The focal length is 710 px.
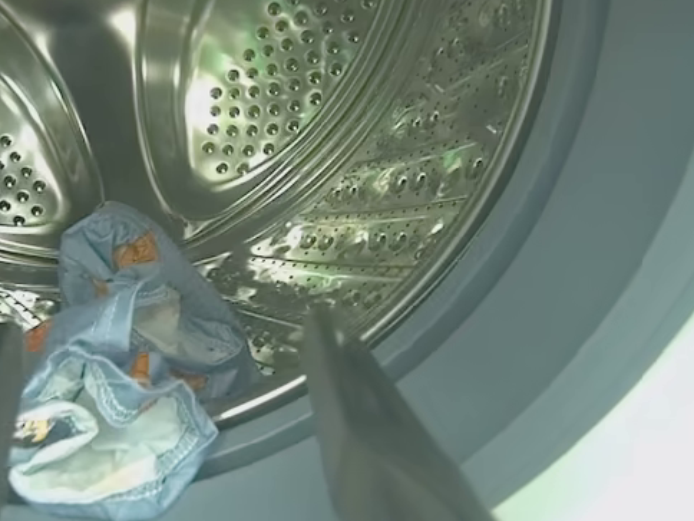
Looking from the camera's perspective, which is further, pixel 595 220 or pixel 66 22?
pixel 66 22

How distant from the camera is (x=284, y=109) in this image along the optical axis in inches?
18.74

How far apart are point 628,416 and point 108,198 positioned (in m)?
0.342

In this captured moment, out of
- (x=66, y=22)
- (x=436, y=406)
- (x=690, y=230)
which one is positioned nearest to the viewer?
(x=690, y=230)

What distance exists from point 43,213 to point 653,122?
380 millimetres

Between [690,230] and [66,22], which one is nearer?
[690,230]

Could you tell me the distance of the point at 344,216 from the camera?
0.470m

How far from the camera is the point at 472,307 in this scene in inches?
9.68

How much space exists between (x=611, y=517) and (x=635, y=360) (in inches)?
3.10

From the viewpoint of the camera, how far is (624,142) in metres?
0.196

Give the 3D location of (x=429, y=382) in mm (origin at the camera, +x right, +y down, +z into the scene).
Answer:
(25, 40, 251)

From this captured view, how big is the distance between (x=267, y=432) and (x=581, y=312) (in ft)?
0.388

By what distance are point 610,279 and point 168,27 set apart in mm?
311

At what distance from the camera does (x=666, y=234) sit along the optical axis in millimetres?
195

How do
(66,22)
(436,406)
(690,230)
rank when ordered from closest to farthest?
(690,230), (436,406), (66,22)

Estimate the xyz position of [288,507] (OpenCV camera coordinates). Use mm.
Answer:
(-20, 81, 243)

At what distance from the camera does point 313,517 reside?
241mm

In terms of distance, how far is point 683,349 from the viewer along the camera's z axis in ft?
0.747

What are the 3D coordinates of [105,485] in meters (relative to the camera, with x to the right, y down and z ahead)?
(-0.083, 0.078, 0.241)

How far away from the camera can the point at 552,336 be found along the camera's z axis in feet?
0.725

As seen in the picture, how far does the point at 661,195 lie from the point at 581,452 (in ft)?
0.305

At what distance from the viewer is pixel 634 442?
0.250 m
